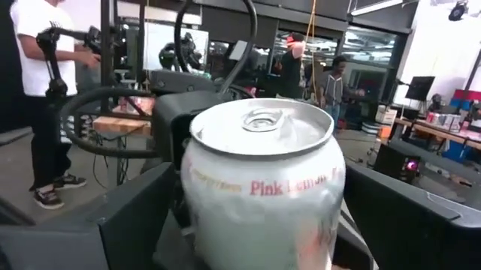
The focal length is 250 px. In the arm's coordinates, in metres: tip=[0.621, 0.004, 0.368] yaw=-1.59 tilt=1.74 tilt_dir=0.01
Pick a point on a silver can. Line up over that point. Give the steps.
Silver can: at (263, 172)
Where the gripper would land: (262, 173)
Gap right in the image ≈ -0.004 m
Gap up in the image ≈ -0.029 m
Image right, in the arm's axes = (cos(yaw), sin(yaw)) = (cos(-1.59), sin(-1.59)) = (-0.019, -1.000)
Image up, in the arm's axes = (-sin(yaw), cos(yaw)) = (1.000, -0.019)
Move = gap right × image right + gap up × image up = -0.004 × (-0.019, -1.000) + (-0.029) × (1.000, -0.019) = (-0.029, 0.005) m
New position = tip + move = (0.621, 0.004) + (-0.029, 0.005) = (0.592, 0.009) m
Length of the move = √((-0.029)² + 0.005²) = 0.029 m
Lined up before moving (within 0.02 m)? 0.029 ≥ 0.02, so no
